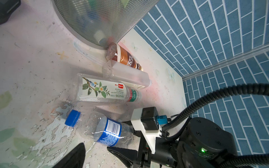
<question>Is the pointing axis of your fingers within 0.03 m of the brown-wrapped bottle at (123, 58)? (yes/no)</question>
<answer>No</answer>
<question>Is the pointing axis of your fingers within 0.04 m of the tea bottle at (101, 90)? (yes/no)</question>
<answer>No</answer>
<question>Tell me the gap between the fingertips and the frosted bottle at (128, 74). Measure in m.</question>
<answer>0.233</answer>
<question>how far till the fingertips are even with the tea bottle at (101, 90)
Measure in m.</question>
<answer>0.137</answer>
